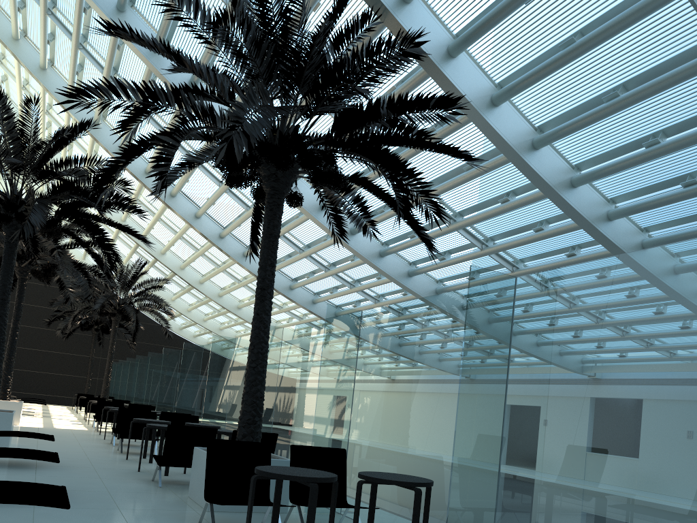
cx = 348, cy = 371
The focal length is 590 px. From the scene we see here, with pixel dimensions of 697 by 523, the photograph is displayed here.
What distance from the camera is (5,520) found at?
17.6 feet

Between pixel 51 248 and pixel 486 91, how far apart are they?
406 inches

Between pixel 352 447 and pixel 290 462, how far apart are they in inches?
47.2

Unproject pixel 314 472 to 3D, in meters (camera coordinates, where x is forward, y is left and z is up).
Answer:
(4.93, 0.28, -0.84)

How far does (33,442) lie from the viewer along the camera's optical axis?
12355mm

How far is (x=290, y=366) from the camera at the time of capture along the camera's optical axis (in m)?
9.78

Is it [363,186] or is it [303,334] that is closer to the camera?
[363,186]

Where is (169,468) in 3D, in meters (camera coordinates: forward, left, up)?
(10.47, 3.15, -1.70)

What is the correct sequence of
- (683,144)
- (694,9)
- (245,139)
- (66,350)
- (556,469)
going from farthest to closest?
(66,350), (683,144), (694,9), (245,139), (556,469)

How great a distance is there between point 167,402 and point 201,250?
6482 millimetres

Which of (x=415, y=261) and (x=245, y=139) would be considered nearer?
(x=245, y=139)

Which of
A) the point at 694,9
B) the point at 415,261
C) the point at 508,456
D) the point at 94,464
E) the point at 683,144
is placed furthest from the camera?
the point at 415,261

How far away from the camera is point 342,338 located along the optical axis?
763 cm

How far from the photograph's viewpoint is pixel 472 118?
29.1 ft

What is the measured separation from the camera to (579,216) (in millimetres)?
9723

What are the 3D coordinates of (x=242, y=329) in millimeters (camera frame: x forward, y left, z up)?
(31239, 5572, 2248)

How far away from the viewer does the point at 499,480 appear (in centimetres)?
512

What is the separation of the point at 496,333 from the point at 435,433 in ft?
4.47

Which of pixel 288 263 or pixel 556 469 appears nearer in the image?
pixel 556 469

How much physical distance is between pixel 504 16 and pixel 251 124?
12.8 feet

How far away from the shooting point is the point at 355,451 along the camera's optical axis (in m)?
7.45

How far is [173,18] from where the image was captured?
668cm

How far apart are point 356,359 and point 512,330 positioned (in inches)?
113
